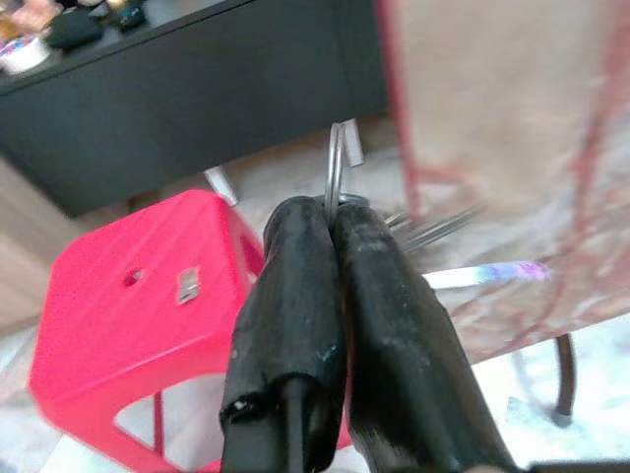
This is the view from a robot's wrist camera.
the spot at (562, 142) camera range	27.5cm.
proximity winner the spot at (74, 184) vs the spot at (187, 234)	The spot at (187, 234).
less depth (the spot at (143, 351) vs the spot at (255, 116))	The spot at (143, 351).
